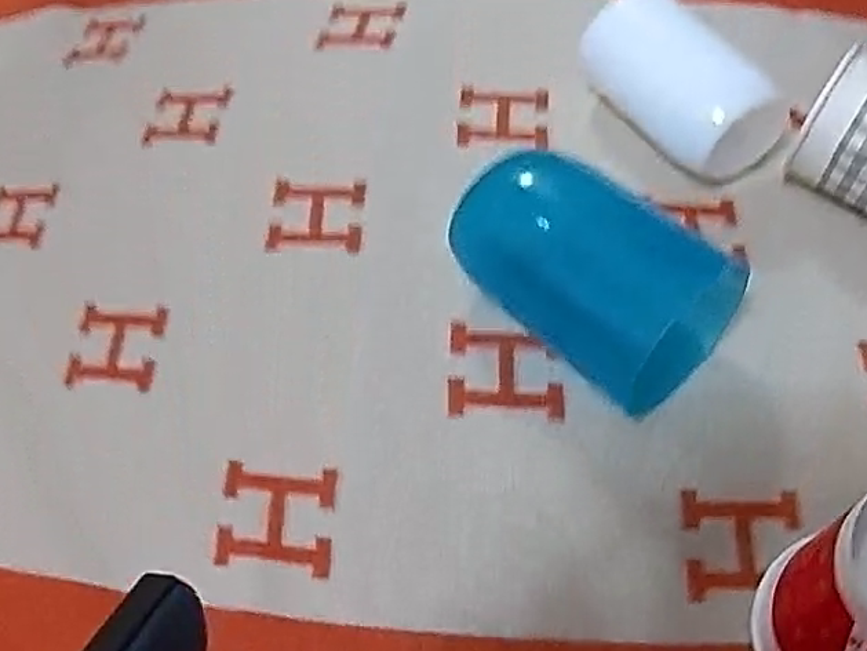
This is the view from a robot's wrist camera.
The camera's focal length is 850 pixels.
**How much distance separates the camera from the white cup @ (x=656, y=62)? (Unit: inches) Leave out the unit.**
14.4

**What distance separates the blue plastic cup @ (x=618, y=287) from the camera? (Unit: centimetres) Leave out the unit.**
28.6

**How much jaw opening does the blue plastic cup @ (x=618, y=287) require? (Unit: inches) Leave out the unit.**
2.5

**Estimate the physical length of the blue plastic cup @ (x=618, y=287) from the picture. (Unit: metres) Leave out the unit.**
0.112

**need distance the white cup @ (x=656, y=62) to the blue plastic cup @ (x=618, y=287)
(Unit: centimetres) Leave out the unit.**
13.6

